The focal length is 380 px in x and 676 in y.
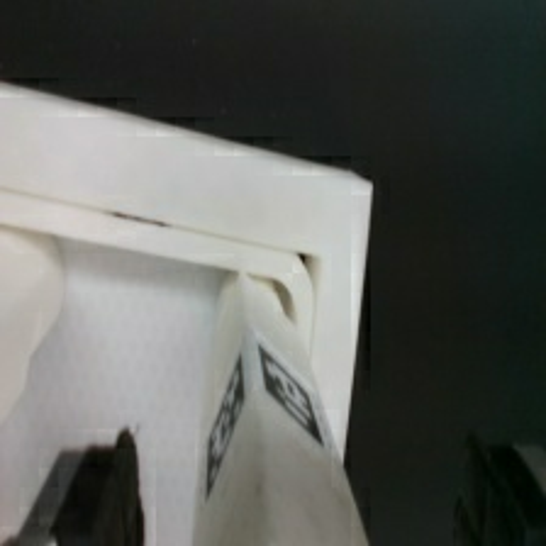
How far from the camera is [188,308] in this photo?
0.621 feet

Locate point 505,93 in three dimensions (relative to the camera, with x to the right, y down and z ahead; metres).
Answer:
(0.117, -0.050, 0.198)

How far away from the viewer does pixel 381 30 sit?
0.185 m

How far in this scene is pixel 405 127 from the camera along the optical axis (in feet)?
0.633

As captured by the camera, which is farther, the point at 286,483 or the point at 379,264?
the point at 379,264

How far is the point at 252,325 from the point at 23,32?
0.424ft

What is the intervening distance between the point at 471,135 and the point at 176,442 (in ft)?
0.575

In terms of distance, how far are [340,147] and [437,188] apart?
0.054 m

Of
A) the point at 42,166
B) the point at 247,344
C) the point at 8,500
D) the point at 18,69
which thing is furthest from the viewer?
the point at 8,500

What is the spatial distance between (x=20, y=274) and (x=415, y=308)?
18.1cm

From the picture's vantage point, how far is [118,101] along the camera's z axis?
6.81 inches

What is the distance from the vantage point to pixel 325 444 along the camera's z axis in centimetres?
11.2

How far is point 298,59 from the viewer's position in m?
0.181

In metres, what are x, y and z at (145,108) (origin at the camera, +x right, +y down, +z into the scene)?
(-0.060, -0.041, 0.175)

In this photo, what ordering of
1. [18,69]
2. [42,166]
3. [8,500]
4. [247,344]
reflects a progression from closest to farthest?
[247,344] < [42,166] < [18,69] < [8,500]

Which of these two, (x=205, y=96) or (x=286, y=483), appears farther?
(x=205, y=96)

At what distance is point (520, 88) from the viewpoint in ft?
0.651

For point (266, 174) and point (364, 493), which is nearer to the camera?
point (266, 174)

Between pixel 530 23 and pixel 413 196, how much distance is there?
7.6cm

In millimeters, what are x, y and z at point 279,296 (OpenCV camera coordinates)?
(1, 7, 171)

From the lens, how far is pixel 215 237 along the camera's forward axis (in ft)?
0.527

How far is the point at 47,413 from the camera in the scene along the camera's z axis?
18.6 centimetres

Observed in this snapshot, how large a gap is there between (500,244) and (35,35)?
23.4 centimetres
